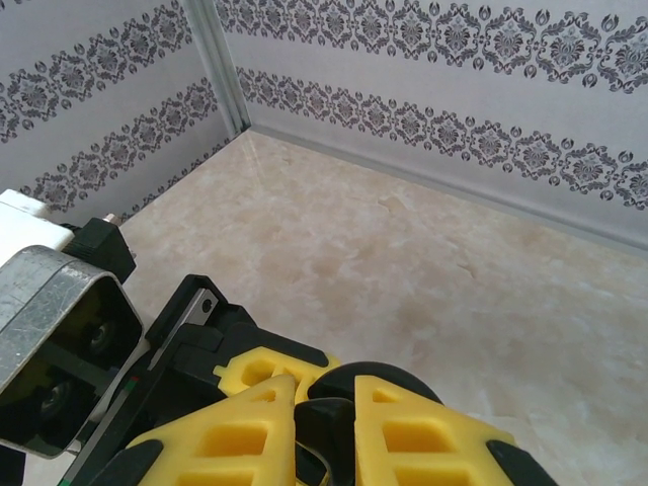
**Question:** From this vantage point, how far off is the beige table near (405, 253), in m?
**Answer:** 0.521 m.

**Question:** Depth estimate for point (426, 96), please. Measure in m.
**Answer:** It's about 0.544 m away.

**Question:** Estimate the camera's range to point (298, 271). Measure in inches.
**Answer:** Roughly 20.9 in.

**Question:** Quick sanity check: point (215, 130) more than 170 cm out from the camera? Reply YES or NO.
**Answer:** NO

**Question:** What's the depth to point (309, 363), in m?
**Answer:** 0.142 m.

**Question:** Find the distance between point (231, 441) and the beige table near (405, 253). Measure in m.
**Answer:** 0.466 m

